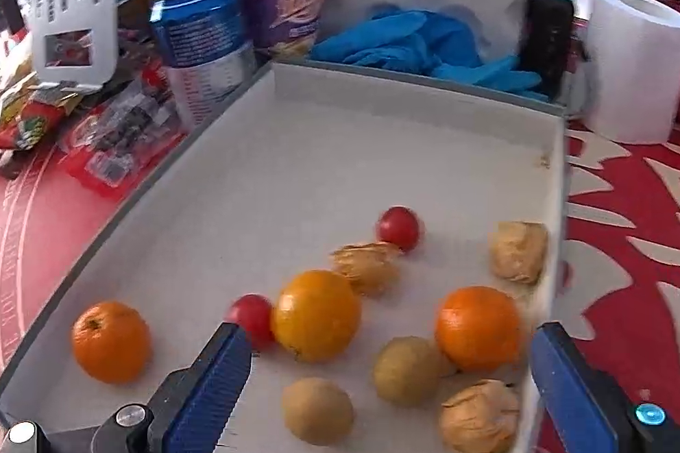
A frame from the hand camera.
**Counting objects from the left edge of the photo, would the white paper roll near 637,42 be counted before the orange near 317,311?**
no

**To grab the white paper roll near 637,42 from the side while staying clear of the orange near 317,311, approach from its left or right side, camera's view?**
right

**Trimming the image upward from its lower edge, which of the orange near 317,311 or the small red fruit near 397,227 is the first to be trimmed off?**
the orange

